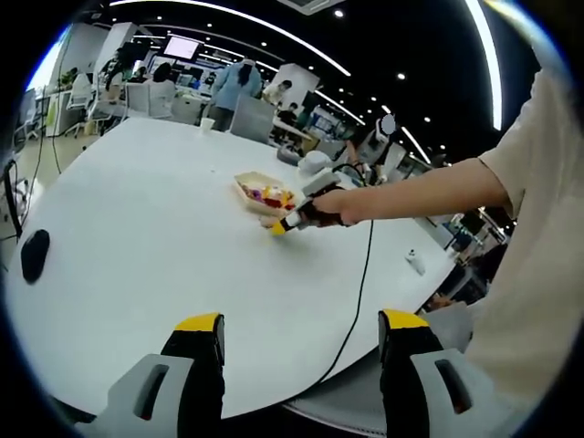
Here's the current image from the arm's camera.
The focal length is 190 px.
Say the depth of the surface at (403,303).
around 0.466 m
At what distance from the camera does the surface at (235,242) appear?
around 0.368 m
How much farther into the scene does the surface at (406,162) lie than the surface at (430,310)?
around 4.247 m
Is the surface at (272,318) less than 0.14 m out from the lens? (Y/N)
N
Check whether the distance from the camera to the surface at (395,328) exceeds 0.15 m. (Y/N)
N
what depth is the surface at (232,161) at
around 0.691 m
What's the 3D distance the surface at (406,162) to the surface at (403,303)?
around 5.838 m
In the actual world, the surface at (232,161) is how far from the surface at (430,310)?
around 1.174 m
